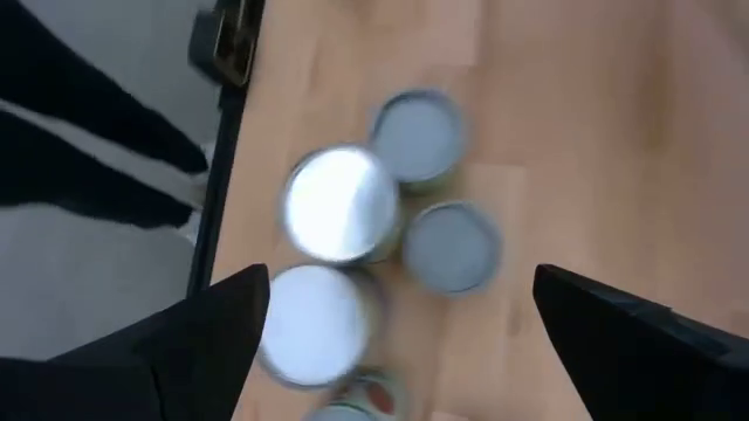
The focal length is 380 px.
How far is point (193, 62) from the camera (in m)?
0.293
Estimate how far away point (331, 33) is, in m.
0.332
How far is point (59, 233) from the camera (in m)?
1.250
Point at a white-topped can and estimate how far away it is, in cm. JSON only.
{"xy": [310, 306], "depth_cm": 20.6}
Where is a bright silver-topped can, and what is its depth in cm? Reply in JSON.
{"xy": [341, 201], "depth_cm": 21.5}
